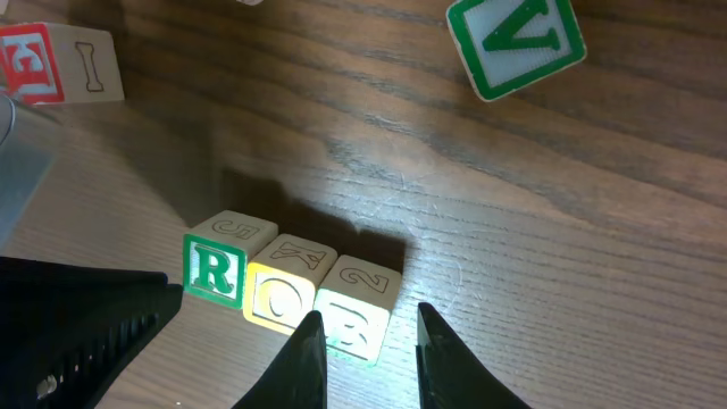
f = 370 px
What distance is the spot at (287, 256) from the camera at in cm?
15.6 cm.
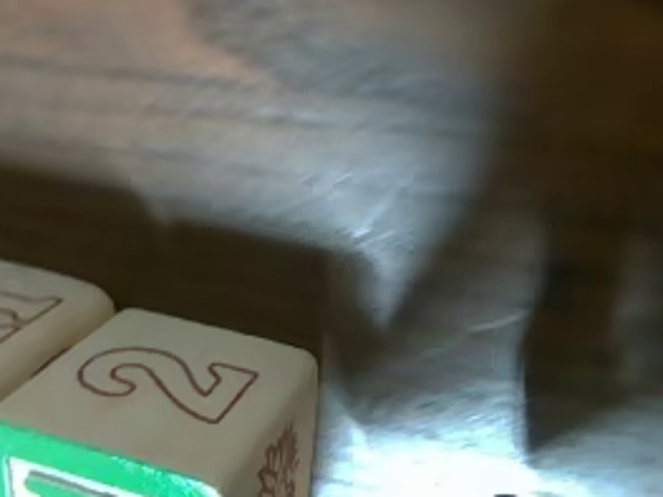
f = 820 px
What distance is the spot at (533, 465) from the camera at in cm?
10.5 cm.
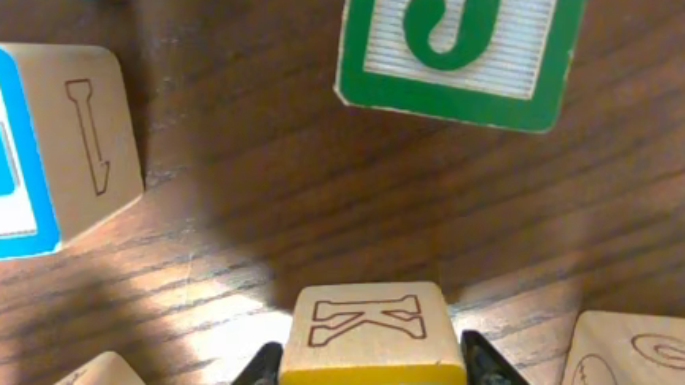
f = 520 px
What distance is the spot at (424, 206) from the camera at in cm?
10.3 cm.
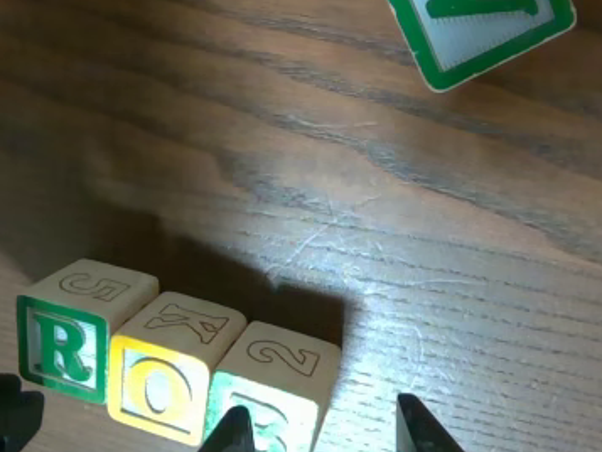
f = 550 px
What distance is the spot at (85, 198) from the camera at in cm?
17.6 cm.
